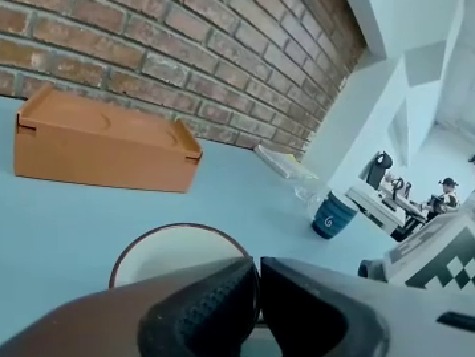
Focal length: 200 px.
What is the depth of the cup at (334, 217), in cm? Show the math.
Physical size ≈ 6.9 cm
Endpoints: (320, 205), (345, 226)
Apparent size = √((345 - 320)² + (226 - 205)²) = 33 px
Distance = focal length · physical size / apparent size = 200 · 6.9 / 33 = 41.8 cm
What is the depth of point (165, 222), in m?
0.240
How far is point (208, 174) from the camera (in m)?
0.413
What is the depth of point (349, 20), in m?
0.670
